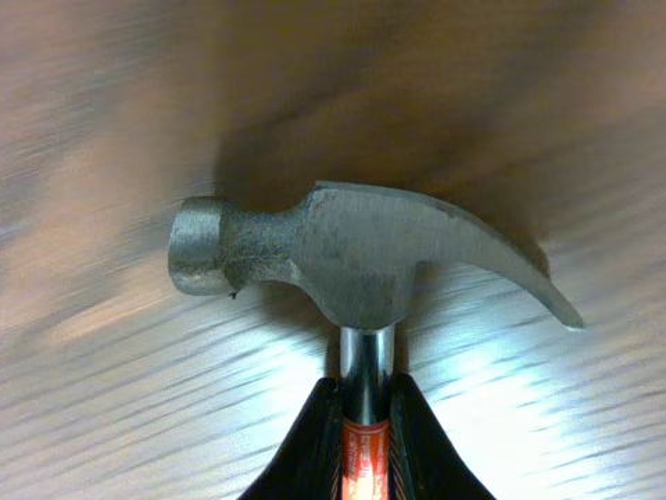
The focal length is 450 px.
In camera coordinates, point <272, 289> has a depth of 4 in.
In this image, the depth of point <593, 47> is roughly 3 in.
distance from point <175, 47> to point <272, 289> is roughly 2 in
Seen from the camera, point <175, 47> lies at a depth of 3 in.
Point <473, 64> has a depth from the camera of 3 in.
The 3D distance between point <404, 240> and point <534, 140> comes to 1 in.
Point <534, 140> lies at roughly 3 in from the camera.
